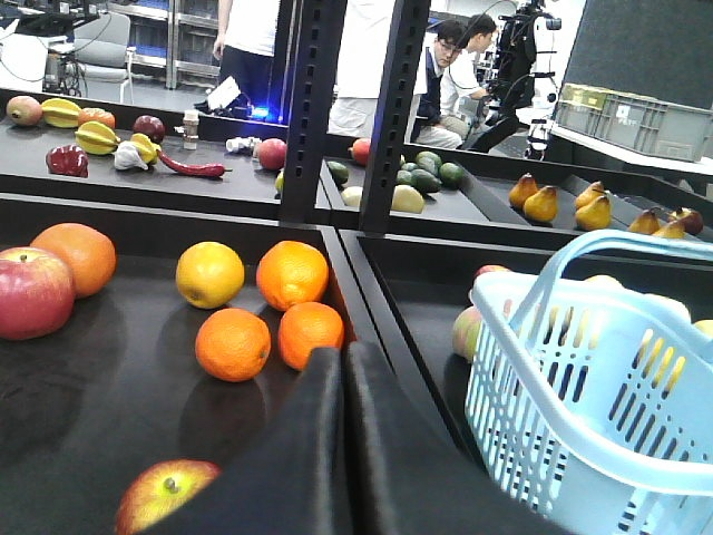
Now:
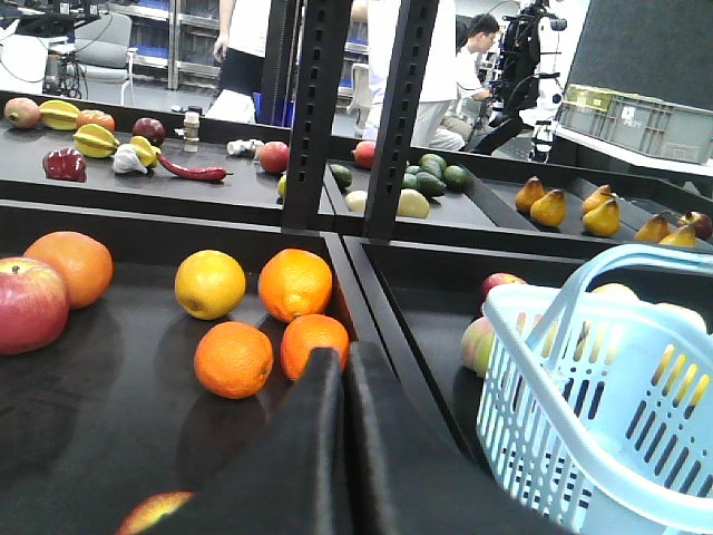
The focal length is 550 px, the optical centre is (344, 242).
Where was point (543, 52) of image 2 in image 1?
[538, 52]
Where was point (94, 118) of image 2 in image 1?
[95, 116]
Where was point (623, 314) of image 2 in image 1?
[604, 301]
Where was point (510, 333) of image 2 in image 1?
[496, 318]
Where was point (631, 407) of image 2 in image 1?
[613, 390]
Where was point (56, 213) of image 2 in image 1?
[60, 206]
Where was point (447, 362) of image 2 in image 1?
[438, 349]
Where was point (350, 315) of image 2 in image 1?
[345, 304]
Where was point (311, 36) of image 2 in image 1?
[307, 35]
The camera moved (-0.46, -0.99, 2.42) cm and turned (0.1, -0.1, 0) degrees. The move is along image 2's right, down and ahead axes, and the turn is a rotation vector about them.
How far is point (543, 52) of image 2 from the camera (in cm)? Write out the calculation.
Same point in image 1: (538, 52)
Lens distortion: small
Corrected for the turn = (538, 52) rotated by (-0.1, 0.1, 0) degrees = (539, 53)
Shift in x = 539 − 543 = -4 px, too small to triangulate
Estimated depth ≈ 243.5 cm
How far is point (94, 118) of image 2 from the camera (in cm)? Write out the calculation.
Same point in image 1: (95, 116)
Lens distortion: small
Corrected for the turn = (95, 116) rotated by (-0.1, 0.1, 0) degrees = (96, 117)
Shift in x = 96 − 94 = 2 px, too small to triangulate
Estimated depth ≈ 135.1 cm
